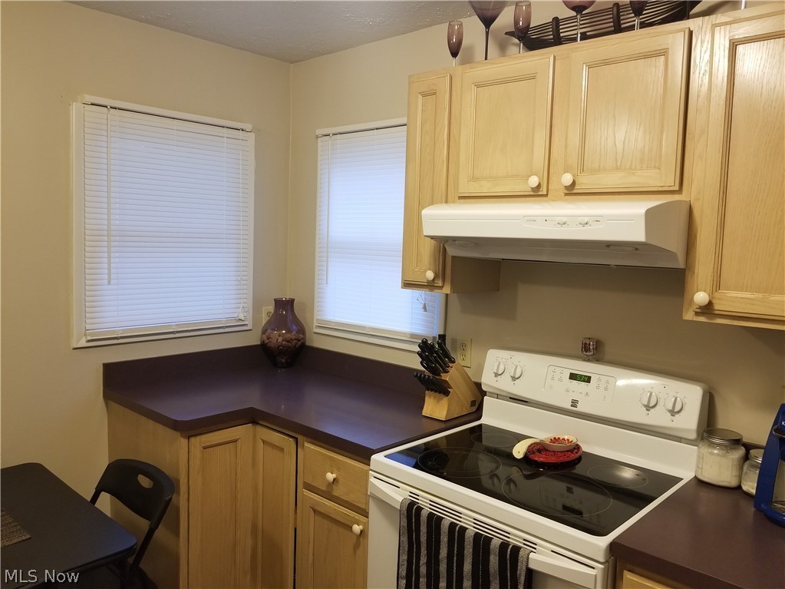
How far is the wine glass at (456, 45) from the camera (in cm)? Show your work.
Edge pixels: (455, 20), (455, 65)
True size ~ 16.4 cm
Apparent size = 65 - 20 = 45 px
Focal length ~ 590 px
Depth = focal length * true size / apparent size = 590 * 16.4 / 45 = 215.0 cm
